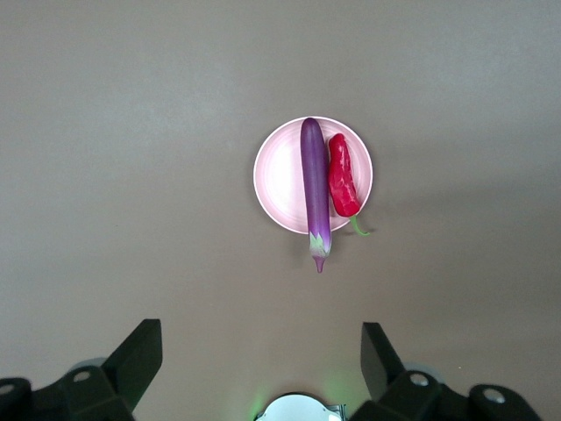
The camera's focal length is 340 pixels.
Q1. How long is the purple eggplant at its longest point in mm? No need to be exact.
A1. 234 millimetres, roughly.

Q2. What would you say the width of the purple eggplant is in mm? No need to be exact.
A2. I'd put it at 37 millimetres.

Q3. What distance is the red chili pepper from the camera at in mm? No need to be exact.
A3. Depth: 543 millimetres.

